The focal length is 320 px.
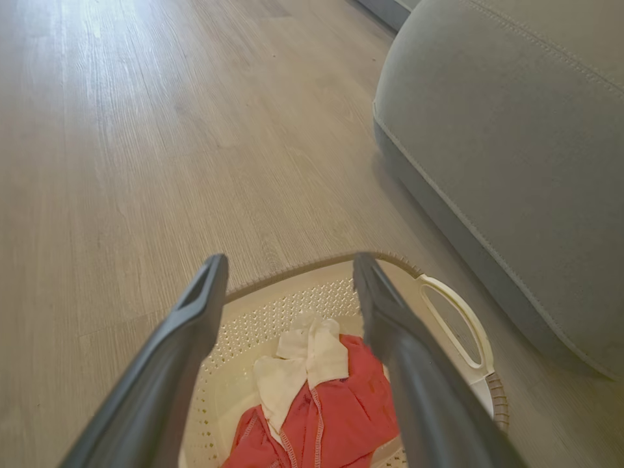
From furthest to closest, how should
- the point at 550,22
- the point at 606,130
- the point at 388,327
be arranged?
1. the point at 550,22
2. the point at 606,130
3. the point at 388,327

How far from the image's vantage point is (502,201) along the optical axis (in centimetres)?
41.0

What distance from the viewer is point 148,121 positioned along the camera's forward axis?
0.673m

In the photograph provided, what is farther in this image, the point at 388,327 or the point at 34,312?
the point at 34,312

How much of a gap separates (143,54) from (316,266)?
2.775 feet

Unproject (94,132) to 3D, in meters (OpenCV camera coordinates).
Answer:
(-0.453, -0.211, 0.634)

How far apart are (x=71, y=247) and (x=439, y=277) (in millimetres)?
606

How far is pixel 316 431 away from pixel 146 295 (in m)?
0.299

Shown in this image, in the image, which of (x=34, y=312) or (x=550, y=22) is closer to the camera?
(x=550, y=22)

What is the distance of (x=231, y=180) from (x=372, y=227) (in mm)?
283

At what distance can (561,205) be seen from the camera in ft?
1.148

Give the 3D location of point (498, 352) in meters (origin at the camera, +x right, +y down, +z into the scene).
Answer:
(0.283, 0.180, 0.494)

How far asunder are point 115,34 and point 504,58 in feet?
3.290

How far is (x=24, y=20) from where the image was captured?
2.795ft

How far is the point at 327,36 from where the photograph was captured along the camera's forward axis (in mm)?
1030

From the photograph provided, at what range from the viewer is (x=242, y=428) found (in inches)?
14.92

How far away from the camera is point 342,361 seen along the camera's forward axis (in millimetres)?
394

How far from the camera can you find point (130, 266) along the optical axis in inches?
19.02

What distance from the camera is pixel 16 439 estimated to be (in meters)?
0.347

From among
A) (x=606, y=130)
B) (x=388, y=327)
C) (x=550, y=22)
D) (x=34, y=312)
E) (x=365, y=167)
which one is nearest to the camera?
(x=388, y=327)

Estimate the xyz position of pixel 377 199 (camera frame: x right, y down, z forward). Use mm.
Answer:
(130, -68, 640)

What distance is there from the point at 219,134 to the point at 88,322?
0.437m

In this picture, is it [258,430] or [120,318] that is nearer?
[258,430]
